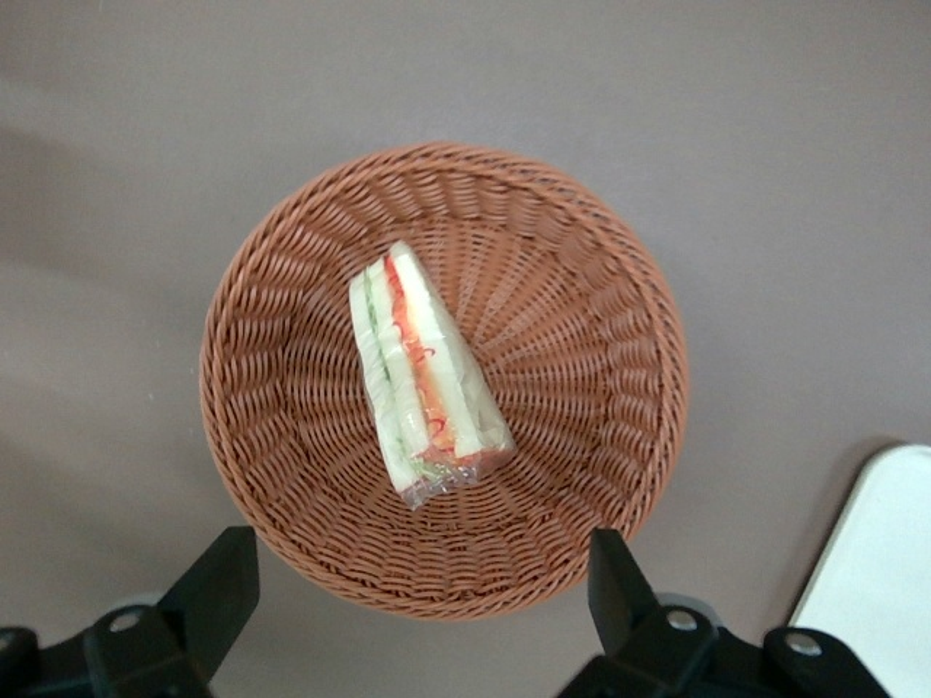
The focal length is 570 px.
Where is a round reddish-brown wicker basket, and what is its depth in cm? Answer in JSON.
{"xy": [582, 322], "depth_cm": 37.0}
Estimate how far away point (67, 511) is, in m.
0.413
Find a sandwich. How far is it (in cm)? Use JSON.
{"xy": [424, 378], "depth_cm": 28.5}
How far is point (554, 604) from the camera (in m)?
0.419
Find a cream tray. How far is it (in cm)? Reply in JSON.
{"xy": [880, 583], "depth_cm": 41.0}
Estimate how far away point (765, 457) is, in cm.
39.8
